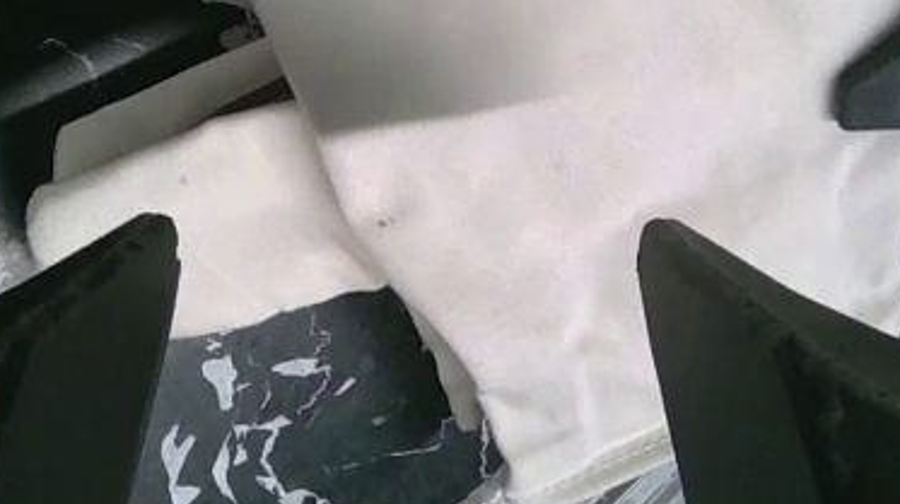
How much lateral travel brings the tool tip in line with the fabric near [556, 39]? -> Right by 0.027 m.
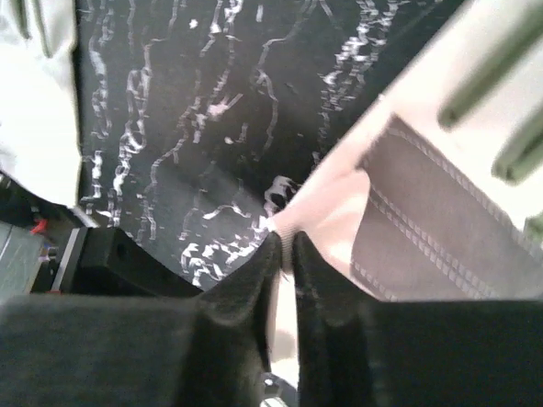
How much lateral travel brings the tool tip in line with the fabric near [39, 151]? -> Left by 0.280 m.
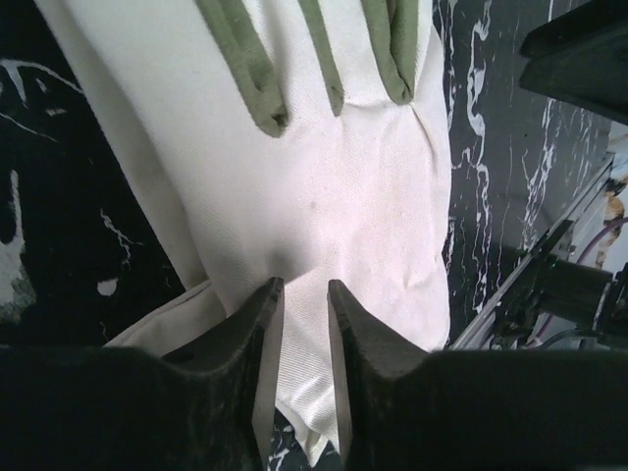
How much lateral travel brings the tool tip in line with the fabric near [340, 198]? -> Right by 0.015 m.
